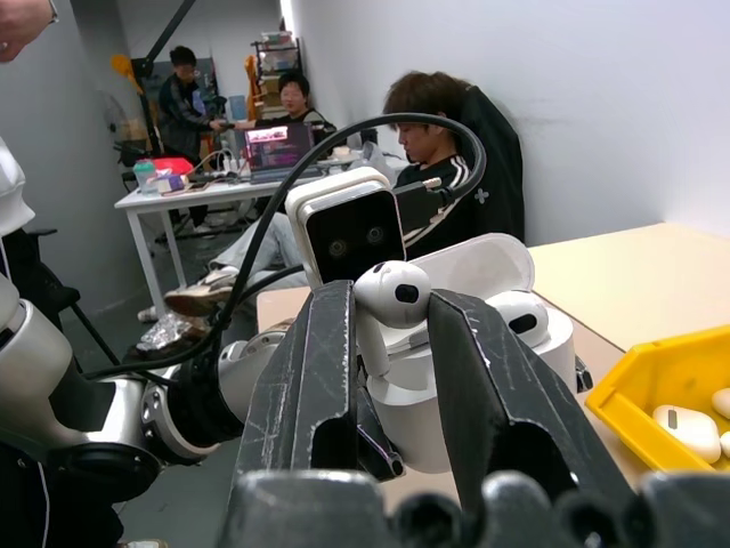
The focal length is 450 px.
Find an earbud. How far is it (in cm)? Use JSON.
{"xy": [520, 308], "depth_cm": 12.7}
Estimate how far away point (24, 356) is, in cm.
24.8
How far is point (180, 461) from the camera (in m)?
0.302
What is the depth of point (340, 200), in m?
0.185
